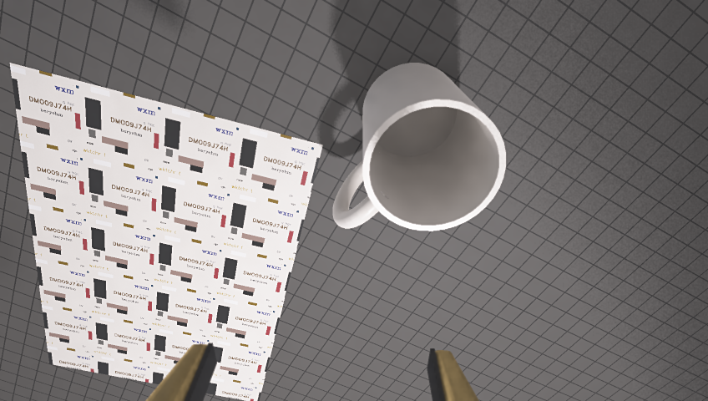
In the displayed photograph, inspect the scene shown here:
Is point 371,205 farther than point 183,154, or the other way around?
point 183,154

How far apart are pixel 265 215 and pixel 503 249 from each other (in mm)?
192

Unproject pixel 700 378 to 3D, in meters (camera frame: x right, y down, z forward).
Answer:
(0.339, 0.173, 0.387)

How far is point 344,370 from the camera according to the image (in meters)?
0.39

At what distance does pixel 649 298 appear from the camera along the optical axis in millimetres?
342

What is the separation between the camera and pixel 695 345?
367mm

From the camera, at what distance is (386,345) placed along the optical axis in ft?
1.23

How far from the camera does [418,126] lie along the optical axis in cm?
27.0

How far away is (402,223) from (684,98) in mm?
219

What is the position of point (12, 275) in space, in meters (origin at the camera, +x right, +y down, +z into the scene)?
(-0.295, 0.065, 0.342)

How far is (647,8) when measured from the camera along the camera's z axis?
238 millimetres

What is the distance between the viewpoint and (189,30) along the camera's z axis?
24.8 cm

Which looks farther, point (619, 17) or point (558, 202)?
point (558, 202)

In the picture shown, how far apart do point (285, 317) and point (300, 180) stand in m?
0.14

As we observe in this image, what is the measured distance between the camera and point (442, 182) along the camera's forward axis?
0.23 m

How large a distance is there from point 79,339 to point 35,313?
44mm

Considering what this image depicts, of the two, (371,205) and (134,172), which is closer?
(371,205)
